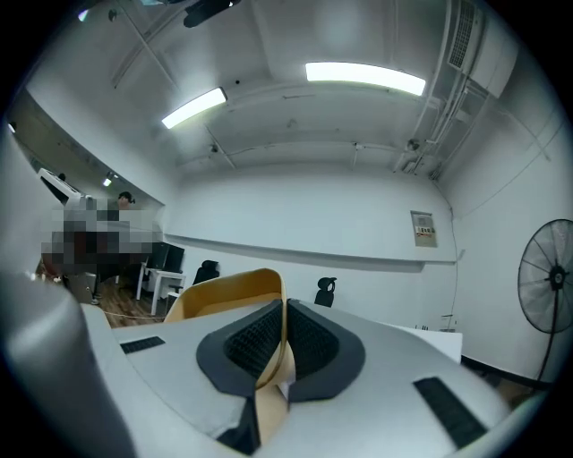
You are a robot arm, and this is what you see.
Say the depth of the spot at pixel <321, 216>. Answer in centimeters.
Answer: Estimated at 187.1 centimeters.
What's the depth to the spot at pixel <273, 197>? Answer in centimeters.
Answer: Close to 214.8 centimeters.
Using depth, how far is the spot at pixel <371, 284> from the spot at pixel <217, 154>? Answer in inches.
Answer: It's about 132.3 inches.
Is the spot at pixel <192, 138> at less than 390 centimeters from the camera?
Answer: Yep
